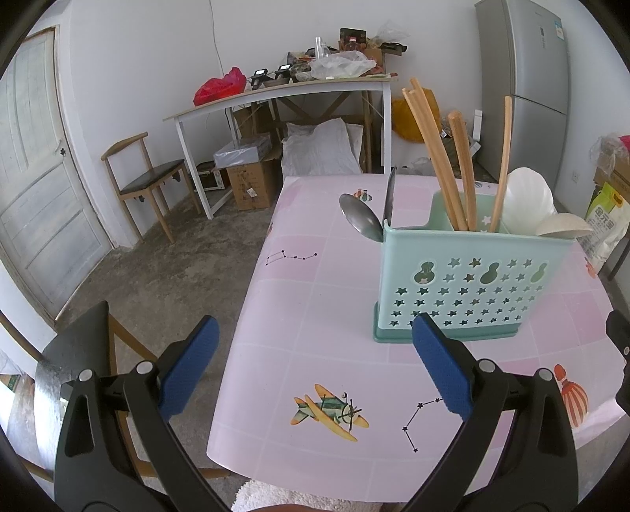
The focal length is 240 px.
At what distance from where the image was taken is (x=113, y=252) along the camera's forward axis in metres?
1.39

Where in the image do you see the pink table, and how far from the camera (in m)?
(315, 315), 0.285 m

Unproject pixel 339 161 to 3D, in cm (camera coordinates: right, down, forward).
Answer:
(15.5, -59.2, 154.3)

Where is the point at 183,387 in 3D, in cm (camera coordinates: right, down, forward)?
(-4.7, 4.8, 6.5)

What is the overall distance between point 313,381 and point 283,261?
194mm

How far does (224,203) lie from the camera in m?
1.65

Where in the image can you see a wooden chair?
(149, 184)

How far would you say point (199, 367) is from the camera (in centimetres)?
7.8

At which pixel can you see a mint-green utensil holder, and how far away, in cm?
(472, 284), 16.2 cm

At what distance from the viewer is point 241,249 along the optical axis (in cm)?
121.1

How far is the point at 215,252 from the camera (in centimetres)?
121.6

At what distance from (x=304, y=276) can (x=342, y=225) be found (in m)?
0.13

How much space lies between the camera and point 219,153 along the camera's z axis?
1.29 meters

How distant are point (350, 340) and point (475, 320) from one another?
0.14 meters

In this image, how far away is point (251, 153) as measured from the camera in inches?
50.54

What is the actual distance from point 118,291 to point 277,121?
1885mm

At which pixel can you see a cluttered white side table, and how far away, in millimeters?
(275, 94), 879 millimeters

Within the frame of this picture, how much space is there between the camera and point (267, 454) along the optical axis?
15.9 centimetres

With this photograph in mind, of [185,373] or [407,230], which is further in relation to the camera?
[407,230]

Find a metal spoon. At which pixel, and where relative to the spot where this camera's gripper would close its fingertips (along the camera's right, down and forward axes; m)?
(360, 222), offset (0.032, -0.054, 0.038)

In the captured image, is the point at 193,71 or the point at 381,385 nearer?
the point at 381,385

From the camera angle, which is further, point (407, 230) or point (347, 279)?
point (347, 279)
